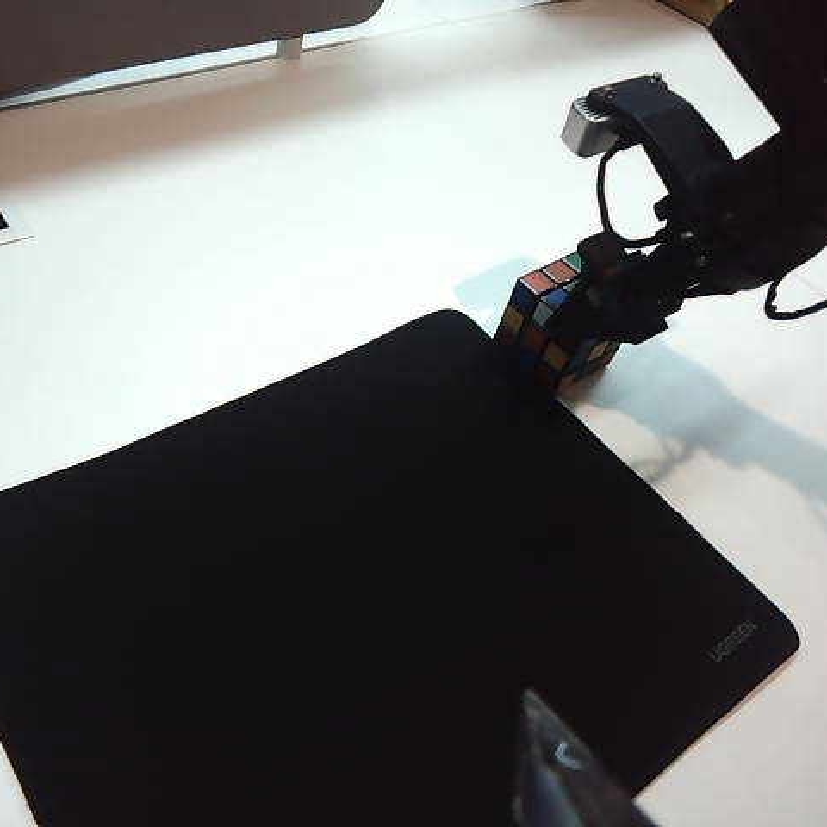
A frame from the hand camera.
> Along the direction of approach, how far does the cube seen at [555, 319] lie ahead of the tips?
15.1in
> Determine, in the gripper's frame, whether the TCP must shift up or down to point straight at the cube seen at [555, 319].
Down
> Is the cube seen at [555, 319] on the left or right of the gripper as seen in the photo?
Right
